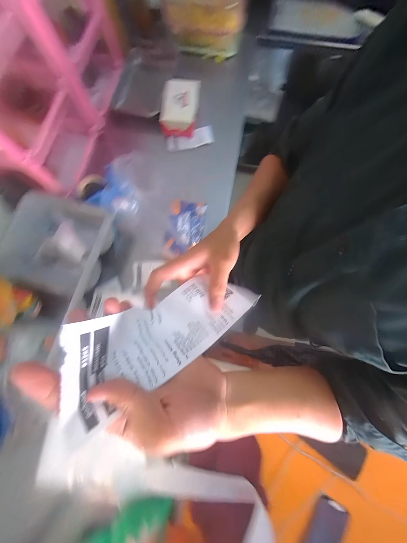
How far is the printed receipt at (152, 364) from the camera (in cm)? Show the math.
Edge pixels: (65, 436), (258, 295)
Real size ≈ 25.0 cm
Apparent size = sqrt((258 - 65)^2 + (436 - 295)^2) = 239 px
Focal length ≈ 180 px
Distance = focal length * real size / apparent size = 180 * 25.0 / 239 = 18.8 cm
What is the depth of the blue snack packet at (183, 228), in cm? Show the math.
Edge pixels: (177, 199), (177, 256)
Real size ≈ 17.0 cm
Apparent size = 256 - 199 = 57 px
Distance = focal length * real size / apparent size = 180 * 17.0 / 57 = 53.7 cm
